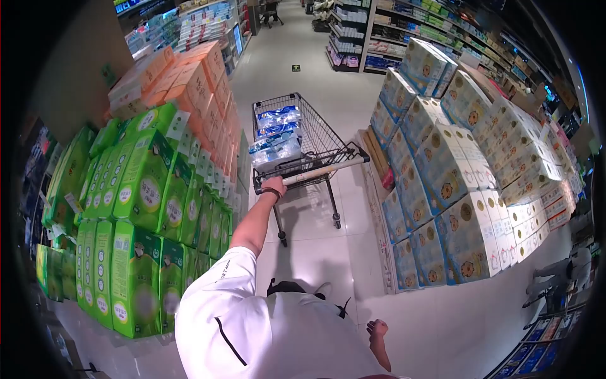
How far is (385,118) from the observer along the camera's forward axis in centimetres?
137.0

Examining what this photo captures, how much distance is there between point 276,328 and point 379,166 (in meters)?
1.58

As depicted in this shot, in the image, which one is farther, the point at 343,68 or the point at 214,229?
the point at 343,68

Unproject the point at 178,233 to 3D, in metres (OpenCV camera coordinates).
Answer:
(-0.505, 0.136, 0.617)

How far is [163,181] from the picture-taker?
21.22 inches

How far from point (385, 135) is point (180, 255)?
1.56 metres

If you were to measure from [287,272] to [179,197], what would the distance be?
1.11 metres

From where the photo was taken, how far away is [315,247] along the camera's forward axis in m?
1.60

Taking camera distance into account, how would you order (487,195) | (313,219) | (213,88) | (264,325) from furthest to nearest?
1. (313,219)
2. (213,88)
3. (487,195)
4. (264,325)

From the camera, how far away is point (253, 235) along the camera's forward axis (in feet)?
1.49

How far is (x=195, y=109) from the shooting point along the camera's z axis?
27.17 inches

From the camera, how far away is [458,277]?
2.072 feet

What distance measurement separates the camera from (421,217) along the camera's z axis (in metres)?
0.95

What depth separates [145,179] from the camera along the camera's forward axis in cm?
43.0

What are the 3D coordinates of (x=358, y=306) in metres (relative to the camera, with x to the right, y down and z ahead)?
(0.392, 0.886, 1.378)

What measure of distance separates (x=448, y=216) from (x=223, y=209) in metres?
1.23

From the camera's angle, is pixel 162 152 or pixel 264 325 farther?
pixel 162 152

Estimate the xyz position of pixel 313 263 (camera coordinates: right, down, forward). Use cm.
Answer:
(2.5, 53.4, 153.8)

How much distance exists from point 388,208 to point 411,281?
1.900 ft

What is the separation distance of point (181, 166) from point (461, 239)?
1.21 meters

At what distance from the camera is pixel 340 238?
1.63m

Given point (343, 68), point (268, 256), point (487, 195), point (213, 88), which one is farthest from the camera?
point (343, 68)

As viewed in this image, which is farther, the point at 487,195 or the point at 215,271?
the point at 487,195
